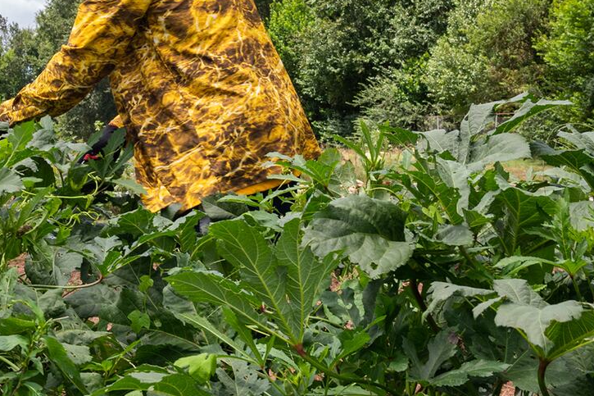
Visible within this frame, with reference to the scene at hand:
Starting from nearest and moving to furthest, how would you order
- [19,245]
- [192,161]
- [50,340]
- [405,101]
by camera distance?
[50,340]
[19,245]
[192,161]
[405,101]

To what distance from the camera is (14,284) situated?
4.08 ft

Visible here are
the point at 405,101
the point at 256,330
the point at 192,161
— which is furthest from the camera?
the point at 405,101

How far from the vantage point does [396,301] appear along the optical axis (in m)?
1.10

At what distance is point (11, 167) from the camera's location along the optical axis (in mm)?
1362

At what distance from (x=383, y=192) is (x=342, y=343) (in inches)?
11.4

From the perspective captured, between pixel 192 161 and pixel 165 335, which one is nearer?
pixel 165 335

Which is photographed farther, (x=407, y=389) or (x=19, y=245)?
(x=19, y=245)

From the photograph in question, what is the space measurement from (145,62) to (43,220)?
1491 millimetres

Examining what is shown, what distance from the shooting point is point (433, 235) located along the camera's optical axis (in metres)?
1.08

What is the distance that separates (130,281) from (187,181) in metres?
1.38

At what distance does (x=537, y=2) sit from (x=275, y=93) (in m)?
21.5

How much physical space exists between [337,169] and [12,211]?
1.89 ft

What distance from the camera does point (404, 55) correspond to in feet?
89.7

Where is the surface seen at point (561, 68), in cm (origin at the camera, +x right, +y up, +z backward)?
(590, 292, -1962)

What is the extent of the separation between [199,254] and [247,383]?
0.35m

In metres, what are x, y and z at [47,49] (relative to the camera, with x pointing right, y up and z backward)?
(-12.11, 7.19, -39.43)

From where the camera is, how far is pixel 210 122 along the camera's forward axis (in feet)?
8.98

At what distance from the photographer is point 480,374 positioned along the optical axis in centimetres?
98

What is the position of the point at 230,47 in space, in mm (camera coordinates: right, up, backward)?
(-229, 509, -2832)

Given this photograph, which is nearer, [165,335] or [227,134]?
[165,335]

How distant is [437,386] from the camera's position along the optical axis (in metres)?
1.04

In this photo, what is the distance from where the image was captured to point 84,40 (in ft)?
8.68
